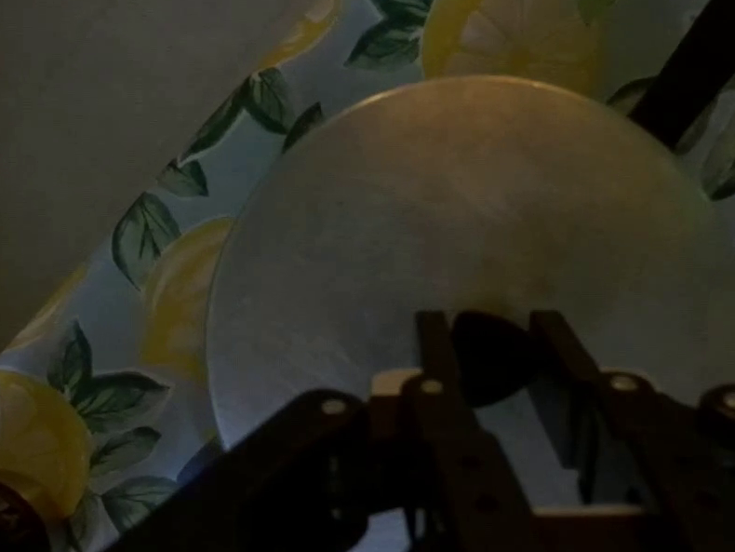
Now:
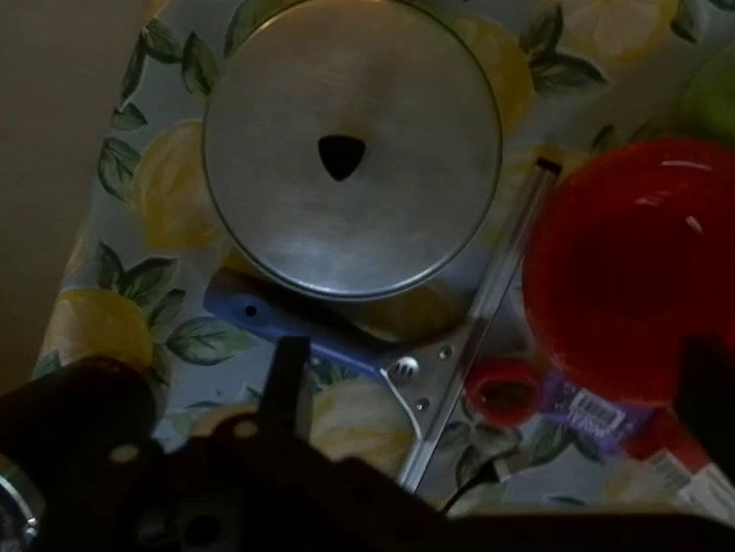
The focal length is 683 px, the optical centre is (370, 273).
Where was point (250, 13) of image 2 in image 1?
hidden
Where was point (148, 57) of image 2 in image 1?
[245, 112]
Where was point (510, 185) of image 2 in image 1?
hidden
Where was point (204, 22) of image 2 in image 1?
[337, 98]
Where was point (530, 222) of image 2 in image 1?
hidden
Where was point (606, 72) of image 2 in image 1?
out of view
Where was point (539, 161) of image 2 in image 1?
hidden
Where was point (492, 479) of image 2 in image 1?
out of view
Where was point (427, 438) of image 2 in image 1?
out of view
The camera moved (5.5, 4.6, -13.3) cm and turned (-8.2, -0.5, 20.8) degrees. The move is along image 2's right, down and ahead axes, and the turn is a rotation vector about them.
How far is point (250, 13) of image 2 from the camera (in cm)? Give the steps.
Match in image 1: hidden, so can't triangulate
Depth ≈ 41.0 cm
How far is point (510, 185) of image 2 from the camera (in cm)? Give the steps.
Match in image 1: hidden, so can't triangulate
Depth ≈ 41.1 cm
